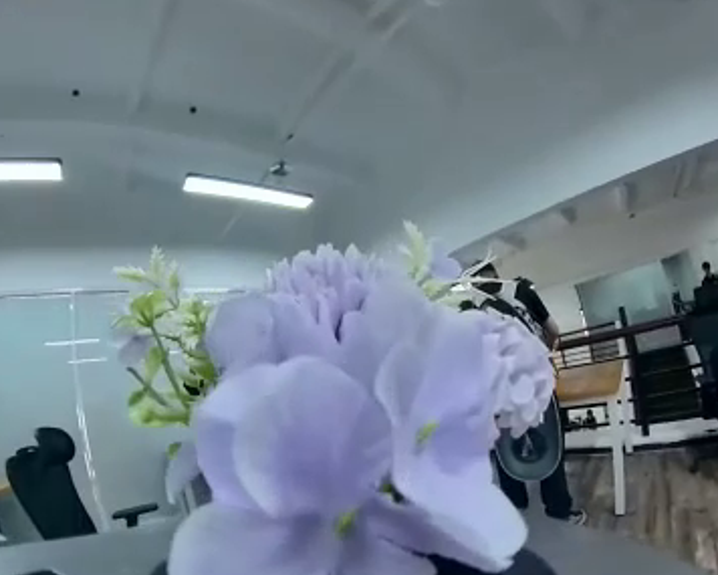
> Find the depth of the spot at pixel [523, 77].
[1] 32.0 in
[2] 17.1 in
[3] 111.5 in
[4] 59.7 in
[3]
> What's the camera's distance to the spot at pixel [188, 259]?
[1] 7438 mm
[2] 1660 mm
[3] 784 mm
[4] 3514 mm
[4]
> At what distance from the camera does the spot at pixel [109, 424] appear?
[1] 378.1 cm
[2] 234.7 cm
[2]
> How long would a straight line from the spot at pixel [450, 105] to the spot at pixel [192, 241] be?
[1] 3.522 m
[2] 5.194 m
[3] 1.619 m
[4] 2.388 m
[1]
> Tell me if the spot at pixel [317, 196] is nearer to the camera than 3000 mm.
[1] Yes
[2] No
[2]
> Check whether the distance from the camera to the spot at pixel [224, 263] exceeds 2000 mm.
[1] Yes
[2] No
[1]
